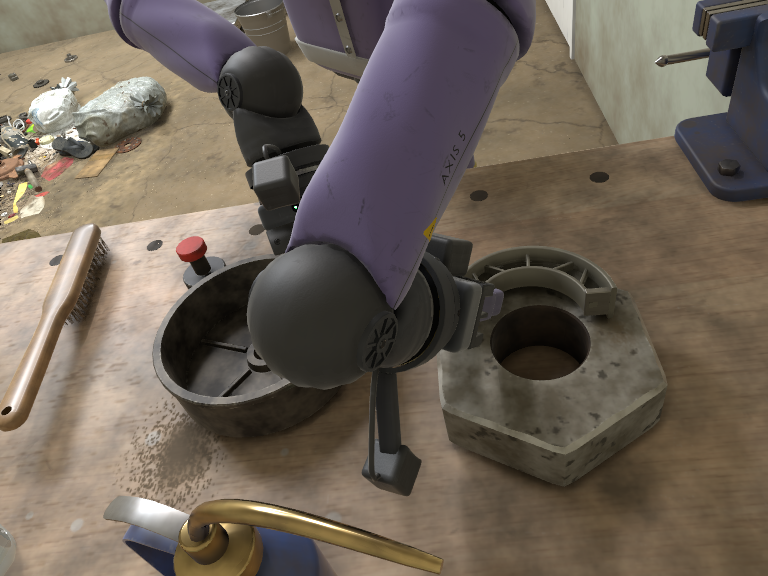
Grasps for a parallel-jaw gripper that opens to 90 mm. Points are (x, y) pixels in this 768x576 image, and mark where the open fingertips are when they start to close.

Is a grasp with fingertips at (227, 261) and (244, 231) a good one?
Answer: No

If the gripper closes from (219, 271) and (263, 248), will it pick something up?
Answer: No

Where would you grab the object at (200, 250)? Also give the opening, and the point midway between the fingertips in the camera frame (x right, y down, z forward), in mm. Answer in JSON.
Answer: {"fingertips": [[179, 280], [225, 257]], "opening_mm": 49, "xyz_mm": [-180, -19, 587]}

